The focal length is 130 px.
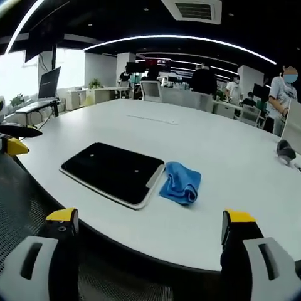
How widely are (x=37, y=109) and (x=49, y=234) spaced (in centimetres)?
92.2

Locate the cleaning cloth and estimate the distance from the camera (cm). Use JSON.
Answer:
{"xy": [181, 183], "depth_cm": 24.1}

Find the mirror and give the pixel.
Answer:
(113, 172)

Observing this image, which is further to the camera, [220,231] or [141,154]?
[141,154]

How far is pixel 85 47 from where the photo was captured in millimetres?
3770

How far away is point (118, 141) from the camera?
1.392ft

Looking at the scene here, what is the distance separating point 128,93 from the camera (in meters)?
4.519

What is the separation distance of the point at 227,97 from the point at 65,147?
4181 millimetres

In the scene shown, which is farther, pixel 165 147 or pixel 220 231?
pixel 165 147

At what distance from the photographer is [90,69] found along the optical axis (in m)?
4.624

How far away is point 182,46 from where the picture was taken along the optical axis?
413.6cm

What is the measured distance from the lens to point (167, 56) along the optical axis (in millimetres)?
5386

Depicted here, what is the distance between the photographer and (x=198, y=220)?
0.629ft

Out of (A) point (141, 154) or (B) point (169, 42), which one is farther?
(B) point (169, 42)

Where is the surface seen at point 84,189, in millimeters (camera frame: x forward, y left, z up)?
(233, 132, -79)

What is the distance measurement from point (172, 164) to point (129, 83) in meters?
4.721

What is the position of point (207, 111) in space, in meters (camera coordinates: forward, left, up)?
(1.614, -0.768, 0.527)

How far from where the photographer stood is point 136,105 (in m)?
1.022

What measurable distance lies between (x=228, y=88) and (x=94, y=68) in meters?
5.477
